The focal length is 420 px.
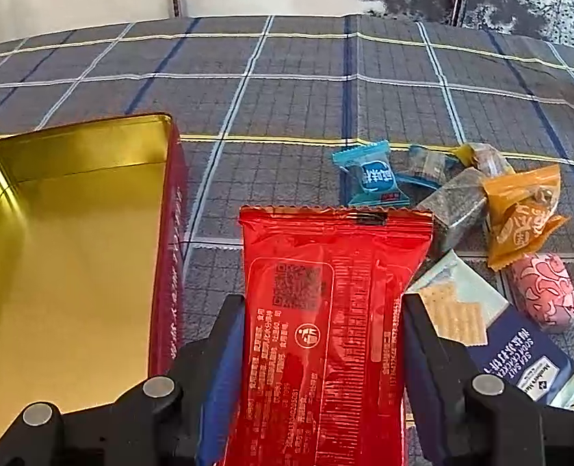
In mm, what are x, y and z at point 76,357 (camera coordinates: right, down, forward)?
(-128, 77, 225)

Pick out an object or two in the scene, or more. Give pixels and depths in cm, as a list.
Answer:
- orange packet (521,213): 24.7 cm
- open tin (38,276): 26.1 cm
- blue cracker pack (503,344): 20.4 cm
- pink wrapped sweet (542,291): 21.4 cm
- grey-speckled bar (458,204): 24.6 cm
- small blue candy (372,174): 28.0 cm

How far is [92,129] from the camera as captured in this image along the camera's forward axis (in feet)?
0.962

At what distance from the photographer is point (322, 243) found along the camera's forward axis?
0.403 ft

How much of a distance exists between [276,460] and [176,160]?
0.223 metres

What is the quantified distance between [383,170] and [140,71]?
12.39 inches

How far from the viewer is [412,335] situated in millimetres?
94

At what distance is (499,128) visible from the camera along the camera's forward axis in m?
0.356

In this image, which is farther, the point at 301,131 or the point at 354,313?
the point at 301,131

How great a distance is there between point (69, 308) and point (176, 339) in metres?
0.089

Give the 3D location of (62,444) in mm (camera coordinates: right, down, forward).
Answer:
(-43, 40, 64)

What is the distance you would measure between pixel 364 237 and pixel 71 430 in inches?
3.68

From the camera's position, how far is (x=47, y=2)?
0.654 metres

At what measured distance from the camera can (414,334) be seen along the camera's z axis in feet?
0.308

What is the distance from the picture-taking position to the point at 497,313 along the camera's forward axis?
217mm

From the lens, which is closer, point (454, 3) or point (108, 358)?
point (108, 358)

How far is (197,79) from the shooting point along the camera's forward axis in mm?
420

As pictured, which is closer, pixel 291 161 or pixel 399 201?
pixel 399 201
